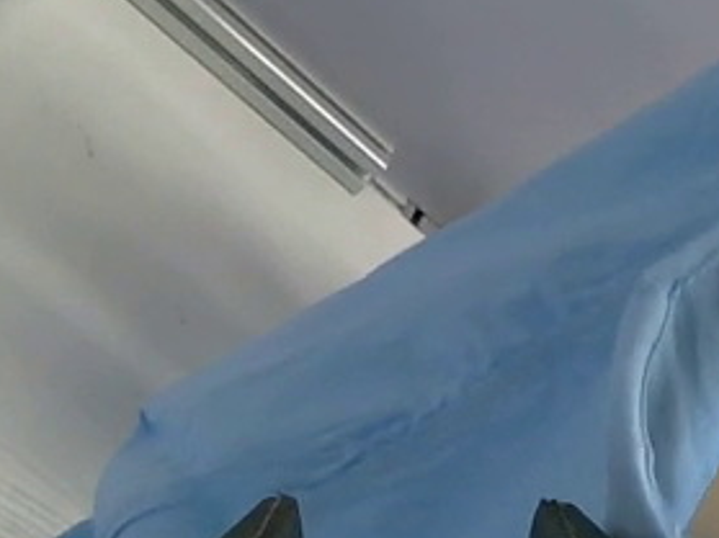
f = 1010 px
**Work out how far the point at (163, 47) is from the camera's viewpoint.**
30 inches

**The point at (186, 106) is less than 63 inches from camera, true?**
yep

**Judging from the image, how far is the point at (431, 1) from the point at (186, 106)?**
8 inches

